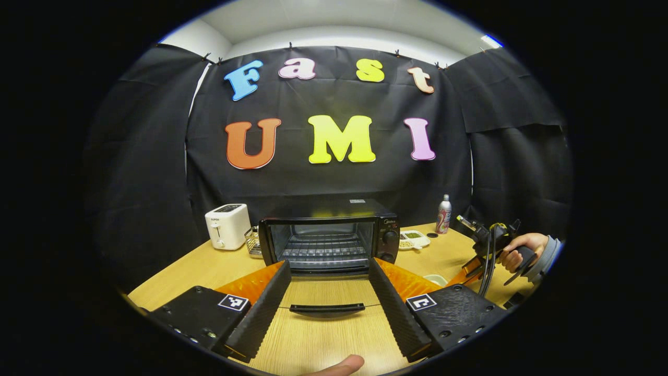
Is it the white toaster located at (x=227, y=225) or the light wooden table located at (x=203, y=269) that's closer to the camera?
the light wooden table
Which is further into the scene, the spot at pixel (x=266, y=234) or the slim can located at (x=444, y=214)?
the slim can located at (x=444, y=214)
What is the depth value of the black electric oven located at (x=330, y=236), in m?
0.563 m
Estimate the distance between the camera and the spot at pixel (x=386, y=205). Give it in m.
0.793 m
Which object, the spot at pixel (x=216, y=246) or the spot at pixel (x=321, y=314), has more distance to the camera?
the spot at pixel (x=216, y=246)
need distance the white toaster located at (x=227, y=225) to the spot at pixel (x=386, y=205)
Give it in m.
0.704 m
Tell me the distance between the camera and the spot at pixel (x=199, y=167). Give it in m.
0.674 m
Tell me the distance from the viewpoint to the spot at pixel (x=372, y=121). Give it in m.
0.800 m
